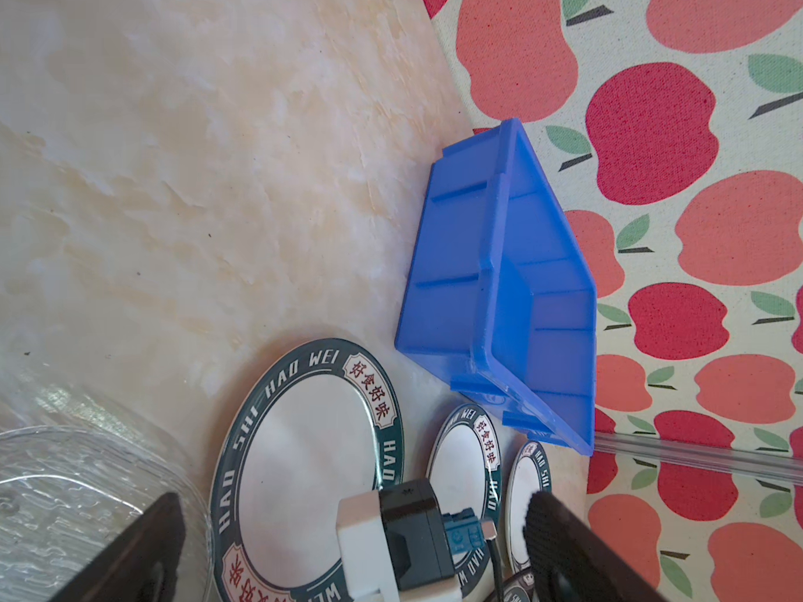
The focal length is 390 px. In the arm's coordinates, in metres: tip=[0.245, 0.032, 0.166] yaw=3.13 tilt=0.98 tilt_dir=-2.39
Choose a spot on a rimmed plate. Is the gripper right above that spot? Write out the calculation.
Rimmed plate: at (312, 448)
Where the gripper would land: (125, 428)
Error right in the image ≈ 0.123 m
Error up in the image ≈ -0.030 m
Image right, in the arm's axes = (cos(yaw), sin(yaw)) = (cos(3.13), sin(3.13)) = (-1.000, 0.012)
Image up, in the arm's axes = (-sin(yaw), cos(yaw)) = (-0.012, -1.000)
Move = error right * image right + error up * image up = 0.123 * (-1.000, 0.012) + (-0.030) * (-0.012, -1.000) = (-0.123, 0.031) m
Goal = tip + move = (0.245, 0.032) + (-0.123, 0.031) = (0.122, 0.063) m
Length of the move = sqrt((-0.123)^2 + 0.031^2) = 0.127 m
Lined up (within 0.02 m)? 0.127 >= 0.02, so no
